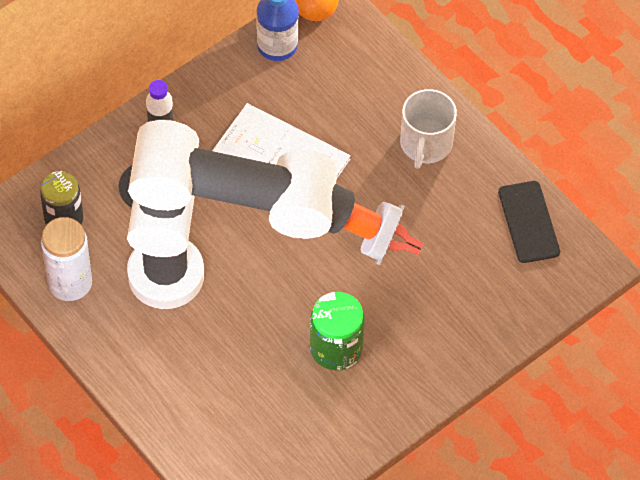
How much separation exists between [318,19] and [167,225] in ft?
2.047

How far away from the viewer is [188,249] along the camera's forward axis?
3908mm

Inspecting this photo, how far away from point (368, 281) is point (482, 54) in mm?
1246

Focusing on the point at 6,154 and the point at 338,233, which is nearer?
the point at 338,233

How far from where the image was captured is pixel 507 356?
3860mm

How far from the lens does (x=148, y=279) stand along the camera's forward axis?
3879mm

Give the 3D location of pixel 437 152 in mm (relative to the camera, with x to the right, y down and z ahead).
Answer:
(194, -144, 4018)

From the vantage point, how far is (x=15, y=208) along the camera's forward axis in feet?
13.065

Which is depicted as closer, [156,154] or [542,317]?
[156,154]

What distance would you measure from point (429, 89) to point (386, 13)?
1119 mm

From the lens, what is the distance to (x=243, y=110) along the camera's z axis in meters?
4.073

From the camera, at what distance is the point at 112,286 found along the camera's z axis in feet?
12.833

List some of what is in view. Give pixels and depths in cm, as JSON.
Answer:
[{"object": "mug", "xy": [427, 126], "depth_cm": 407.3}]

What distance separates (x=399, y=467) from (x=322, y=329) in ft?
2.917

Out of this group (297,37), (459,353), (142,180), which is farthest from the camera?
(297,37)

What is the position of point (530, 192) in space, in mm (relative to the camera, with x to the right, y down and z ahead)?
(346, -78, 4006)

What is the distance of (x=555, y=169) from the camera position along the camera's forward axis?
4.917 metres

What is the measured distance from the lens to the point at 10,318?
185.87 inches
